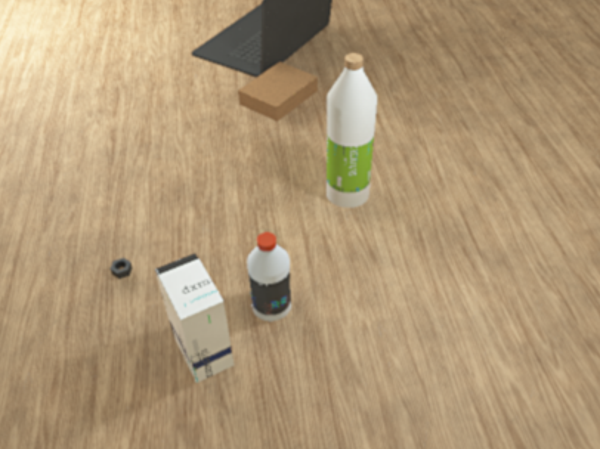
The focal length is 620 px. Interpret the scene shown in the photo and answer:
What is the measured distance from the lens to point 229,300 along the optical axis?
1071 mm

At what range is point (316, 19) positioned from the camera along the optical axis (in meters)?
1.67

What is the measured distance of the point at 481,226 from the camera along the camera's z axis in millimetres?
1182

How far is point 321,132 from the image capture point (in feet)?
4.60

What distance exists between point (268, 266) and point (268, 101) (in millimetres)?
583

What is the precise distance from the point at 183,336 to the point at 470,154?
0.77 m

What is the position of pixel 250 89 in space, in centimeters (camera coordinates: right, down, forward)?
(-11.7, -32.0, 145.5)

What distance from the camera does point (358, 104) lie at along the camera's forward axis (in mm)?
1057

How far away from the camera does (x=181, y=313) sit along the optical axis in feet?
2.79

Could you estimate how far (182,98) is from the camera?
150.7cm

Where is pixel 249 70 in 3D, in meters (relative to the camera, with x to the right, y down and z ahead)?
(-0.130, -0.395, 1.571)

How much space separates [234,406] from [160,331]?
190mm

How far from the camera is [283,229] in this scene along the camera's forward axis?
1187 mm

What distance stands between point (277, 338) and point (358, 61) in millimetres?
481

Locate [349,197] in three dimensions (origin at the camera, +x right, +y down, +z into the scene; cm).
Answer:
(9.7, -5.4, 120.5)

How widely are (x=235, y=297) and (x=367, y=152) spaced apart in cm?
35.7

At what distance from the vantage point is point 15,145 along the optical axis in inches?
54.54
